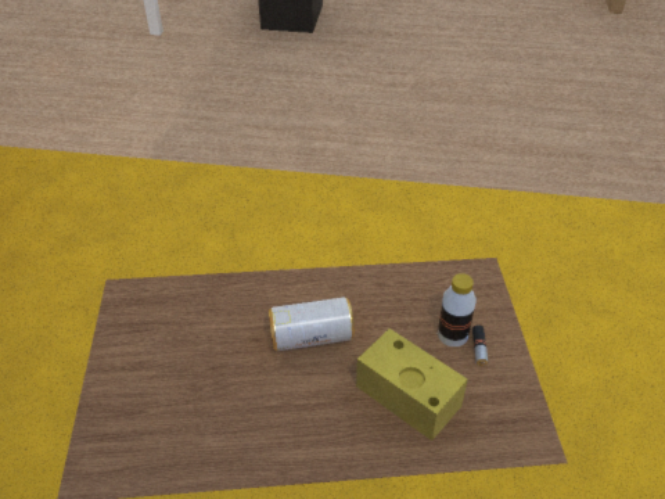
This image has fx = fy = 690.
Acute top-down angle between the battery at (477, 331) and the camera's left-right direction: 87 degrees
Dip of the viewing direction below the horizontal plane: 44 degrees
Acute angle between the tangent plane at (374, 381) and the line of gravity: 0 degrees
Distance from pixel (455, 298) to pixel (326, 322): 19.2 cm
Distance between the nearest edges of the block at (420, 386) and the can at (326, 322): 4.9 cm
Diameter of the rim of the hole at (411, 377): 3.6 cm
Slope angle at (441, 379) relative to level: 0 degrees
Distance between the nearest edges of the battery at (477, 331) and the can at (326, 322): 18.4 cm
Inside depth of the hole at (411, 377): 0.9 cm
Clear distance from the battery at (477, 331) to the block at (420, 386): 7.3 cm
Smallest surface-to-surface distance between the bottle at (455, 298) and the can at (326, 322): 13.3 cm
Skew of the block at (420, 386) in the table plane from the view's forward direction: 48 degrees
